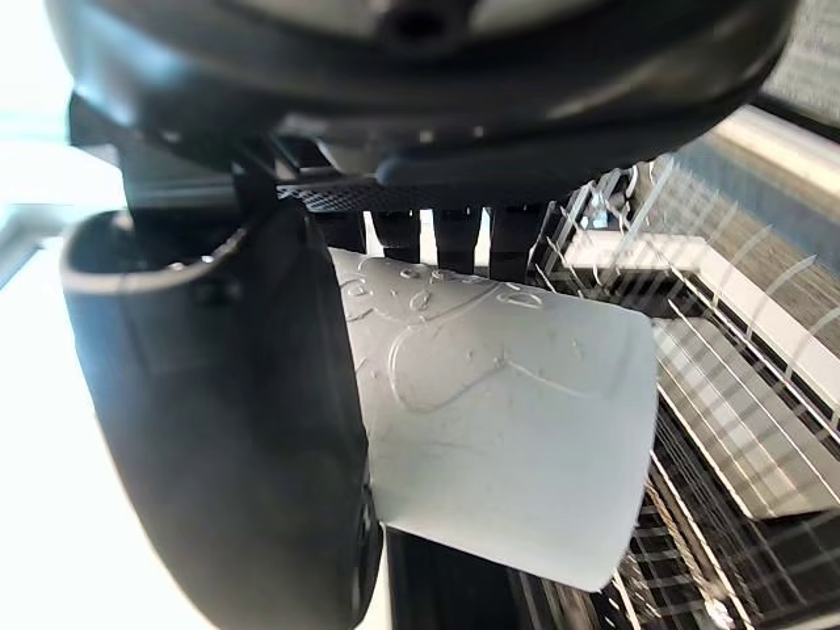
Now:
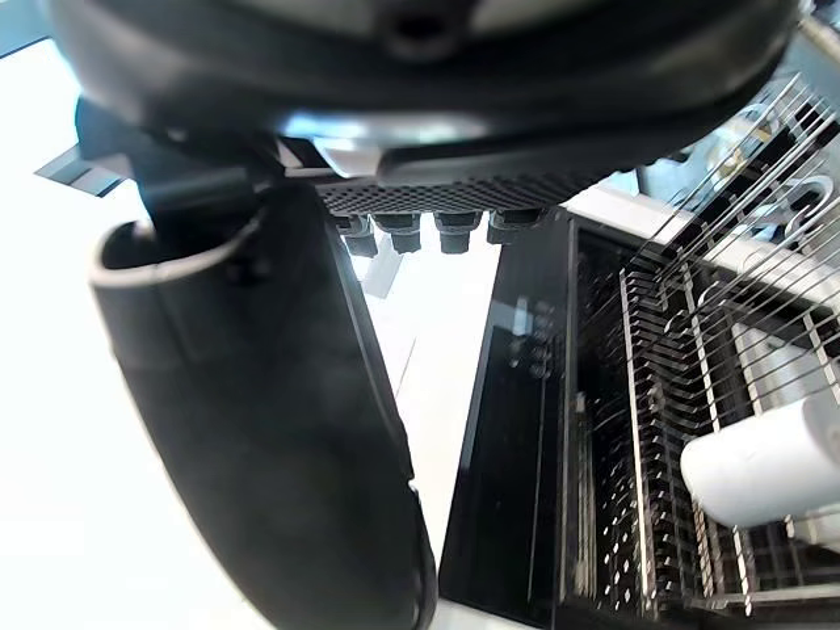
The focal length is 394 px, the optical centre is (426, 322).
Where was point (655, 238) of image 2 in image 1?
hidden
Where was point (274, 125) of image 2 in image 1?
on the gripper
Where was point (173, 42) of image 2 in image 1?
on the gripper
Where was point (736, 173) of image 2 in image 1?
hidden
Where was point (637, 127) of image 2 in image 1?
on the gripper
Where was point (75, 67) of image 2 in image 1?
on the gripper
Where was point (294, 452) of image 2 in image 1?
on the gripper
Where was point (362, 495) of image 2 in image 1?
on the gripper
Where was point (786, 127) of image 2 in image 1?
hidden
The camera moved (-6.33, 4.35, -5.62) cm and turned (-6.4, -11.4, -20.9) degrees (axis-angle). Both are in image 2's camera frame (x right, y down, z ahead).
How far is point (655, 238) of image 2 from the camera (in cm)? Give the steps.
Match in image 1: hidden, so can't triangulate
Depth ≈ 66.3 cm
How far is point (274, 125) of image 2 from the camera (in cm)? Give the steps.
Match in image 1: it moves with the camera, so can't triangulate
Depth ≈ 4.5 cm
